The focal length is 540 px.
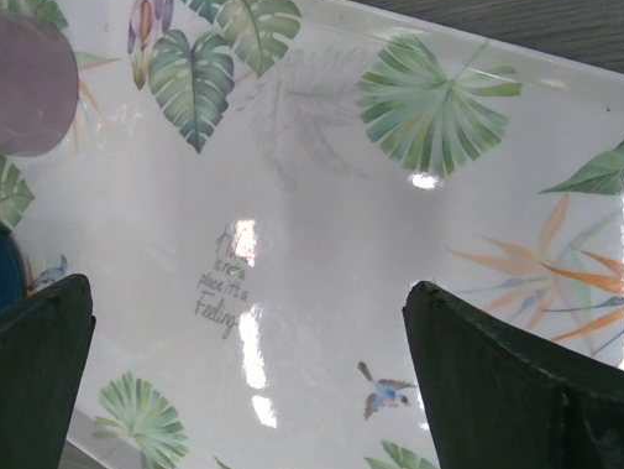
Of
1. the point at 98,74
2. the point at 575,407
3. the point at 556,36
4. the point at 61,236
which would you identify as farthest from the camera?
the point at 61,236

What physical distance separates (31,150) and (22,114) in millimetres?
39

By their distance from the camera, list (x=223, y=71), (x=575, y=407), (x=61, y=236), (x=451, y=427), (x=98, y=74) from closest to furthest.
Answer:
1. (x=575, y=407)
2. (x=451, y=427)
3. (x=223, y=71)
4. (x=98, y=74)
5. (x=61, y=236)

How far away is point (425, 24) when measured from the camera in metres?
0.247

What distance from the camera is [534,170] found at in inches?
9.82

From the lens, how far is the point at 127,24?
0.305 m

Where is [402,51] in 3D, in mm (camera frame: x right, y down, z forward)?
(42, -87, 259)

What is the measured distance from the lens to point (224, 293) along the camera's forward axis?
30.5cm

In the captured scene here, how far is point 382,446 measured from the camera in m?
0.288

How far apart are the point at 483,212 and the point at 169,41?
7.61 inches

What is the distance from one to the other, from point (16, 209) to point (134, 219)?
10.1 cm

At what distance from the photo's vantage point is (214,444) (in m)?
0.321

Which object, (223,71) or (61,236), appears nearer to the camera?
(223,71)

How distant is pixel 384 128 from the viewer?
0.873 feet

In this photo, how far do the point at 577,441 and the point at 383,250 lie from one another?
201 mm

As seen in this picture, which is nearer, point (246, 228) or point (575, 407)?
point (575, 407)

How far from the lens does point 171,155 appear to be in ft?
1.000

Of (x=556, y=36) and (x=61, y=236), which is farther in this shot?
(x=61, y=236)

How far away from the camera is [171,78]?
29.9 centimetres

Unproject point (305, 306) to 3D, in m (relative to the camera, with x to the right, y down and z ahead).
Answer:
(-0.004, 0.039, 0.290)

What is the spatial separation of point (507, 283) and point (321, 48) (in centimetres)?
14.5

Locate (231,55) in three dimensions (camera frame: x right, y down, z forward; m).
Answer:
(-0.044, -0.097, 0.286)

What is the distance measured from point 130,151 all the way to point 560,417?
0.940 feet
